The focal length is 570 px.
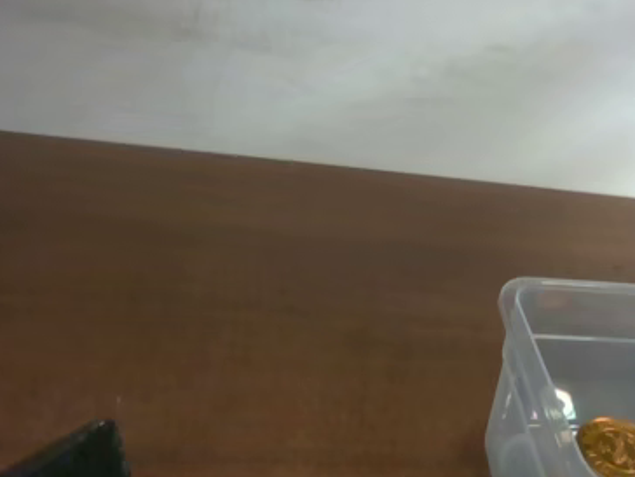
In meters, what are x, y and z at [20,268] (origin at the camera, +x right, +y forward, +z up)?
(-0.201, 0.423, -0.021)

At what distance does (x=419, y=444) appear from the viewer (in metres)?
0.301

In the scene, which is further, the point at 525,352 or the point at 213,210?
the point at 213,210

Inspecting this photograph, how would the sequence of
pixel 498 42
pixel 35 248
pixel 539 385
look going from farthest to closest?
pixel 498 42, pixel 35 248, pixel 539 385

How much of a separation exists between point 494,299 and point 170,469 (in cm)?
25.6

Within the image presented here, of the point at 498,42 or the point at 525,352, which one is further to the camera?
the point at 498,42

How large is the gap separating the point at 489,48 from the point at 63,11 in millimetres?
410

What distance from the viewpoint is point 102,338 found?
1.198 feet

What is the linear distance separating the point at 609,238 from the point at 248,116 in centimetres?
38.8

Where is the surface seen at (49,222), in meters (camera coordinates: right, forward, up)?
(-0.207, 0.480, 0.012)

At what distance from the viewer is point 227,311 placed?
39.3 cm

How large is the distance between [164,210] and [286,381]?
231 millimetres

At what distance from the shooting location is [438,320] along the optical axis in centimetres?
39.7

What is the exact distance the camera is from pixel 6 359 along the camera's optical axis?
346 mm

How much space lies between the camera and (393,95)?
586 millimetres

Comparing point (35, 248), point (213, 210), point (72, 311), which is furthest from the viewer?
point (213, 210)

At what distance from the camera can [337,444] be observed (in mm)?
299

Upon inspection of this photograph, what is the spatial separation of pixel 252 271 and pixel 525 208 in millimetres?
300

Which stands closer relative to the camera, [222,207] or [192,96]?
[222,207]

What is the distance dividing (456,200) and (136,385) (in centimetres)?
36.2

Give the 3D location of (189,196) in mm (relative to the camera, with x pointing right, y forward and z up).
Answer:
(-113, 536, 38)

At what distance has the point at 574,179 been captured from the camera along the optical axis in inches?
24.17

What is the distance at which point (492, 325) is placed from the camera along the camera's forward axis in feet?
1.291
